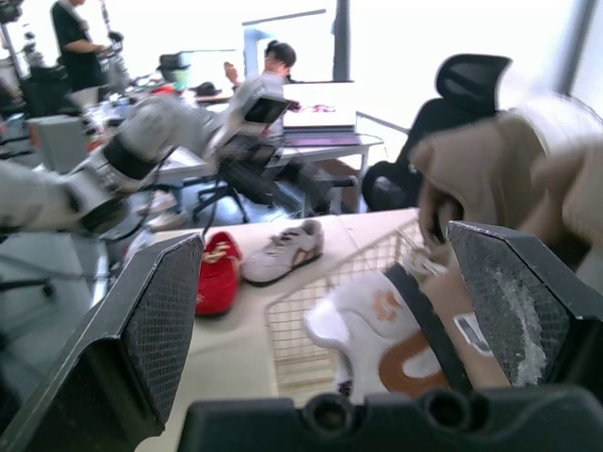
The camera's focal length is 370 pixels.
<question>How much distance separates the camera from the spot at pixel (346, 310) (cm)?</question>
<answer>21 centimetres.</answer>
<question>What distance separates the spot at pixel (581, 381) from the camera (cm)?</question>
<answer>6 centimetres.</answer>
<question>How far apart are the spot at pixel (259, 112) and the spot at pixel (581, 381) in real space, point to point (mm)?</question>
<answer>351 millimetres.</answer>
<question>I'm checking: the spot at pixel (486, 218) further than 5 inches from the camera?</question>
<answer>Yep.</answer>
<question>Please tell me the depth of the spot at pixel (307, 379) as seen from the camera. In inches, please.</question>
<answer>17 inches.</answer>
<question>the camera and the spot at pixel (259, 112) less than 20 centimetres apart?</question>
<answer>Nope.</answer>
